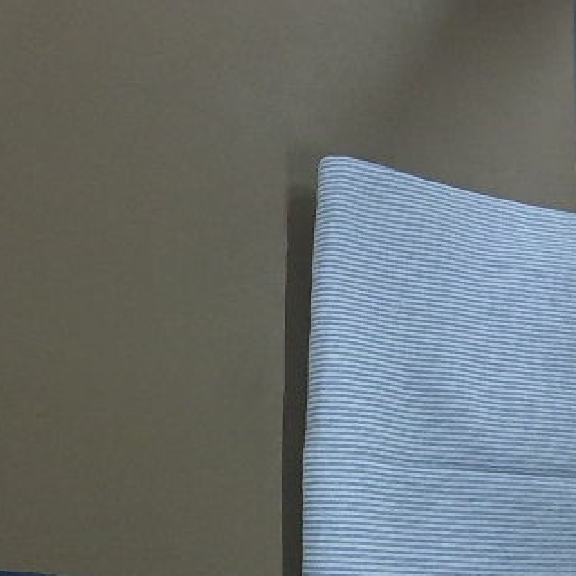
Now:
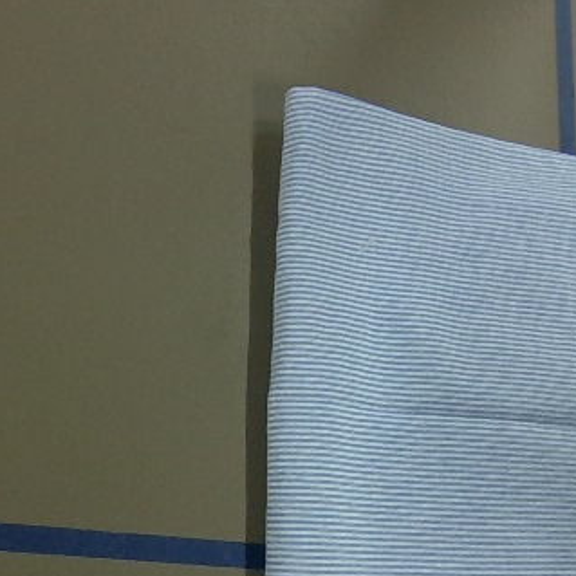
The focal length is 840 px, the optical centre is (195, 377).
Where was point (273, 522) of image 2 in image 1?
[309, 575]
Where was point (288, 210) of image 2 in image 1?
[322, 273]
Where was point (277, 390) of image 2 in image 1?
[312, 447]
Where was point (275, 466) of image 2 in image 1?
[310, 521]
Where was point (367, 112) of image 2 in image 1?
[396, 179]
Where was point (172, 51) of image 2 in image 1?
[212, 121]
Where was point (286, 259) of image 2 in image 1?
[320, 320]
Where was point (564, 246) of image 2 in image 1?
out of view
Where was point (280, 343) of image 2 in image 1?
[315, 402]
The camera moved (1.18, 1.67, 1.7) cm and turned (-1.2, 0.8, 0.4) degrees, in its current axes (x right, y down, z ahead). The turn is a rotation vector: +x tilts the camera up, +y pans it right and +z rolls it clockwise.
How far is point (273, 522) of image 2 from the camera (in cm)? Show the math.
Same point in image 1: (309, 575)
Lens distortion: small
With the camera's turn undone = (309, 575) rotated by (1.2, -0.8, -0.4) degrees = (298, 555)
Disparity in y = 555 - 522 = 33 px
Pixels from centre = 555 - 377 = 178 px
Depth = (focal length * move down - pixels from centre * move ahead) / disparity = (840 * 1.67 - 178 * 1.7) / 33 = (1402.8 - 302.6) / 33 = 1100.2 / 33 = 33.3 cm
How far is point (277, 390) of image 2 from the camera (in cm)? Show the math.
Same point in image 1: (312, 447)
Lens distortion: small
With the camera's turn undone = (312, 447) rotated by (1.2, -0.8, -0.4) degrees = (300, 428)
Disparity in y = 428 - 390 = 38 px
Pixels from centre = 428 - 377 = 51 px
Depth = (focal length * move down - pixels from centre * move ahead) / disparity = (840 * 1.67 - 51 * 1.7) / 38 = (1402.8 - 86.7) / 38 = 1316.1 / 38 = 34.6 cm
